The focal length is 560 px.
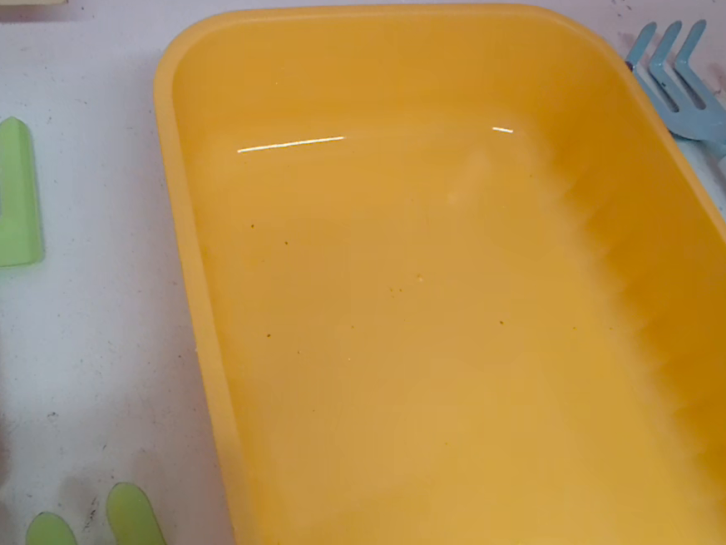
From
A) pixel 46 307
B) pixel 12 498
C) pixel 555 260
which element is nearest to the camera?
pixel 12 498

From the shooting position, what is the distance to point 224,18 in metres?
0.265

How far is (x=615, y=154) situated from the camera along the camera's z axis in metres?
0.332

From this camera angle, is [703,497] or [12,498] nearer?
[12,498]

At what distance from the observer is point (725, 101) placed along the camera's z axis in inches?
18.40

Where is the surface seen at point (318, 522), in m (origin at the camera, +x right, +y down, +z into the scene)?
(-0.019, 0.102, 0.230)

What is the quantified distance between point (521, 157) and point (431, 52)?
91mm

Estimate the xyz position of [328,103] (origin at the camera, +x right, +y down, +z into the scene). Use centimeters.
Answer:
(-2.1, -8.6, 32.1)

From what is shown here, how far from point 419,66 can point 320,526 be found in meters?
0.233

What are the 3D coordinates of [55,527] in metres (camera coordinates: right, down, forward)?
(-0.113, 0.087, 0.188)

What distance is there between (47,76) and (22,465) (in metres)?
0.202

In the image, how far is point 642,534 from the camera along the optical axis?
26.6cm

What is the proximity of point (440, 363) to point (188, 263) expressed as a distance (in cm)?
13.9

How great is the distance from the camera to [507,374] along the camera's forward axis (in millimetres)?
290

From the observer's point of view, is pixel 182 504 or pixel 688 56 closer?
pixel 182 504

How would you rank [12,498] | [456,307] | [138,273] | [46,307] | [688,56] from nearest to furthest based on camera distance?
[12,498]
[46,307]
[138,273]
[456,307]
[688,56]

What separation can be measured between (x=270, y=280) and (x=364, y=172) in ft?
0.293

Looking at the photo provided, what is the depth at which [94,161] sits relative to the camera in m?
0.290

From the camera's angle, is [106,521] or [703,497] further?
[703,497]

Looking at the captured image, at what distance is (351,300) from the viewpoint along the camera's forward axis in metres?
0.288

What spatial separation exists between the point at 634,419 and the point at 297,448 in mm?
179

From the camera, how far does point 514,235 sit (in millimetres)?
338

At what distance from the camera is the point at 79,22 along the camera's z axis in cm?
33.6
